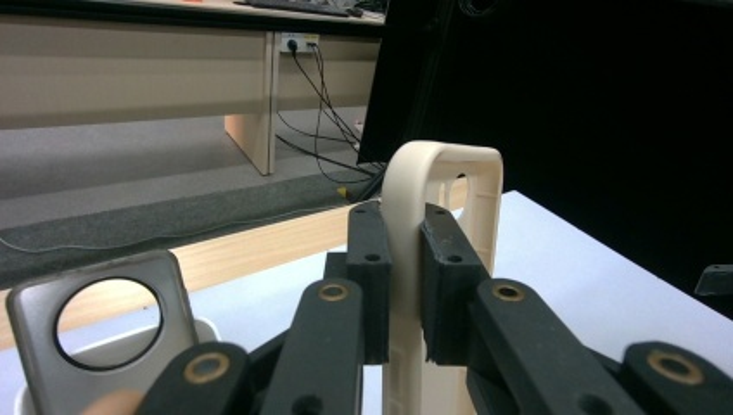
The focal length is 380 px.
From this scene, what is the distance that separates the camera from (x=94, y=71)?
49.90 inches

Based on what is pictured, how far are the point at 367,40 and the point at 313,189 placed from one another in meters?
0.728

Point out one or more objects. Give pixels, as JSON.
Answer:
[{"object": "case", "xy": [443, 177]}]

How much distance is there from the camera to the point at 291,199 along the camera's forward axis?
5.674 ft

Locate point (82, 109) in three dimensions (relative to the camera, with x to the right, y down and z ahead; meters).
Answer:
(-1.000, -0.345, 1.309)

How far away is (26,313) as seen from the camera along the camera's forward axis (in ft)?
0.622

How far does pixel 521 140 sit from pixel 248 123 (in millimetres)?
1293

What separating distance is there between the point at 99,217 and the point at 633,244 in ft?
5.861

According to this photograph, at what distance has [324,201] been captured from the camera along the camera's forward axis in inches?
69.07

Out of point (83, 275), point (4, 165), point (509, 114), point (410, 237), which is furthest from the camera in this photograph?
point (4, 165)

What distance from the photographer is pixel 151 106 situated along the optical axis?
142.5 cm

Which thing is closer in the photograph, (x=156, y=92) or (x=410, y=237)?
(x=410, y=237)

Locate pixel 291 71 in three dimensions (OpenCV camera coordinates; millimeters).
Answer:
(-322, -584, 1608)

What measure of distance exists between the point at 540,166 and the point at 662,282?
2.334 feet

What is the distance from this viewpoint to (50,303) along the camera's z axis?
0.642 ft

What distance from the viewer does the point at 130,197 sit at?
1.553m

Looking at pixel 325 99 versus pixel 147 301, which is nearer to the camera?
pixel 147 301

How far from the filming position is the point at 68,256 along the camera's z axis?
1.250m
